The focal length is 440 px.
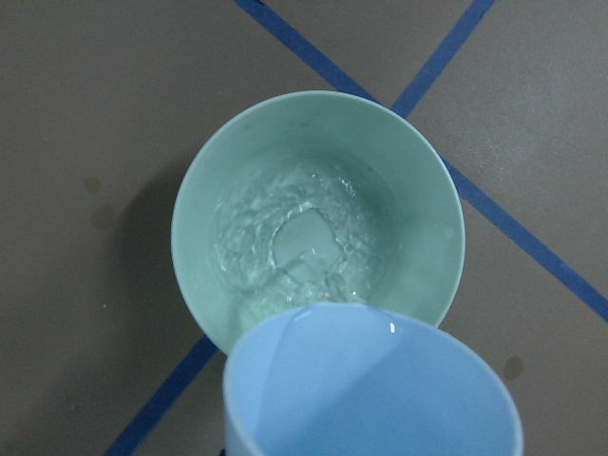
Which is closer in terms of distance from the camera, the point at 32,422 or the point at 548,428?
the point at 32,422

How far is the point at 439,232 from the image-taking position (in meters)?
0.195

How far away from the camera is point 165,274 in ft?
0.694

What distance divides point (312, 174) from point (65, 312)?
134 mm

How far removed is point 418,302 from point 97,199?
15.8 centimetres

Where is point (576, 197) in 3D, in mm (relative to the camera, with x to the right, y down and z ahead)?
(152, -16, 244)

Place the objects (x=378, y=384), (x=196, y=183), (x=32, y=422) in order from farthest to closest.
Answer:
(x=32, y=422) > (x=196, y=183) > (x=378, y=384)

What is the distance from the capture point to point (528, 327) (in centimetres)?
23.5

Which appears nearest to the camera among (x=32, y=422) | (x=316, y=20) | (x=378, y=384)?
(x=378, y=384)

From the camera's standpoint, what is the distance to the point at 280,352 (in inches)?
5.79

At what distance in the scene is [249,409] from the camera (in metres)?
0.139

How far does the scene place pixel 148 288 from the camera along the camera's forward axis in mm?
210

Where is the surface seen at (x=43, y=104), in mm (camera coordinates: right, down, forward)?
(-125, -58, 208)

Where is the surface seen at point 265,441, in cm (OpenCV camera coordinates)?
(-1.3, 7.2, 14.6)

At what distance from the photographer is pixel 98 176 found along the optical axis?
21.0cm

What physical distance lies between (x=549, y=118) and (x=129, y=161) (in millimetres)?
226

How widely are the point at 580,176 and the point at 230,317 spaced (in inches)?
8.12

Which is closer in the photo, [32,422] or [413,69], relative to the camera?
[32,422]

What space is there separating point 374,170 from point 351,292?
0.199 ft

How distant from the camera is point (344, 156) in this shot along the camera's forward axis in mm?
210

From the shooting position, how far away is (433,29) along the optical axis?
0.780ft

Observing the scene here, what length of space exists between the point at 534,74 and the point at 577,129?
4.0cm
